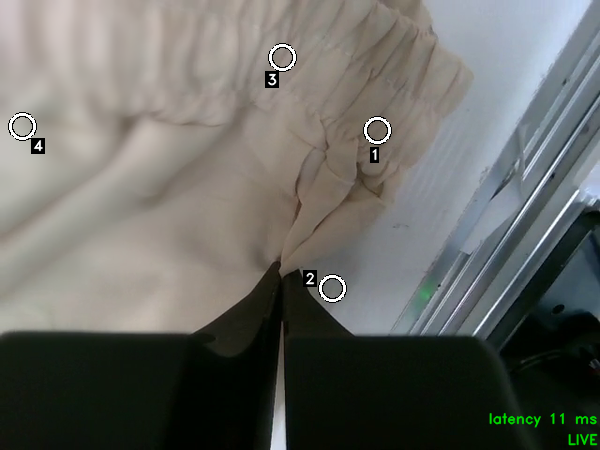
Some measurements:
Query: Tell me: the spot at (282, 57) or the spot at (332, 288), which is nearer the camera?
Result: The spot at (282, 57)
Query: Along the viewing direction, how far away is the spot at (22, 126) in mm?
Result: Around 115 mm
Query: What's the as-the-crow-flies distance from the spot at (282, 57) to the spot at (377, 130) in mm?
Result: Around 40 mm
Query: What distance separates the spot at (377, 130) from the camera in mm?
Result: Around 125 mm
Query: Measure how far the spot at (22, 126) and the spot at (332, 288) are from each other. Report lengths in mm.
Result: Around 131 mm
